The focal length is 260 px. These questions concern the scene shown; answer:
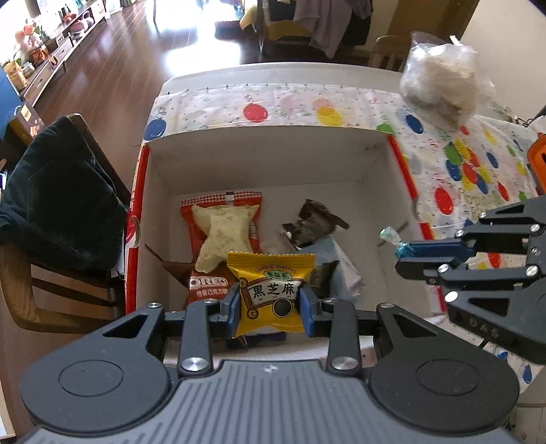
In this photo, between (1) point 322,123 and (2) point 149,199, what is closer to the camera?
(2) point 149,199

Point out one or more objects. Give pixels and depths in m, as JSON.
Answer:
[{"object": "balloon-print tablecloth", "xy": [478, 164], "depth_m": 0.413}, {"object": "yellow sesame snack packet", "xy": [271, 294], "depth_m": 0.137}, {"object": "pale cream wrapper", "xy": [224, 236], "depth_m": 0.227}, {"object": "Oreo packet", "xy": [208, 283], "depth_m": 0.221}, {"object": "dark crumpled wrapper", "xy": [316, 222], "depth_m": 0.268}, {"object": "white cardboard box", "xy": [263, 154], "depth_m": 0.284}]

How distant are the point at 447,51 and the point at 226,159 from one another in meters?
0.467

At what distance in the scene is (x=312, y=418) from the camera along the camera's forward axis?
42mm

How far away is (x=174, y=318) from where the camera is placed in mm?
95

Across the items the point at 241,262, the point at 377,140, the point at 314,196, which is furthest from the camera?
the point at 314,196

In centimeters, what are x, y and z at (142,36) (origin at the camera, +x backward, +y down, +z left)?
(-194.5, -209.0, 139.3)

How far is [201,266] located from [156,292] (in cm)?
6.2

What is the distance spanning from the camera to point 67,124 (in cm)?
37.1

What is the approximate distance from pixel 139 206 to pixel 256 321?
0.153 metres

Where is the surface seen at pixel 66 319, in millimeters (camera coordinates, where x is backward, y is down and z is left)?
(-353, 178, 395)

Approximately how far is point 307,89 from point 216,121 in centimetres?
19.1

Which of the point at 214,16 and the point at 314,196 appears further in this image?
the point at 214,16

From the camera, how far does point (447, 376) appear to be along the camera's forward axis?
0.045m

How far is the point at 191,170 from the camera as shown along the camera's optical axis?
0.290 metres

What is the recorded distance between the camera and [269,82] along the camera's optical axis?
0.443 meters

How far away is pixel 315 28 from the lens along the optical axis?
1.398 m

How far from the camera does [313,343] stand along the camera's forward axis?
266 mm
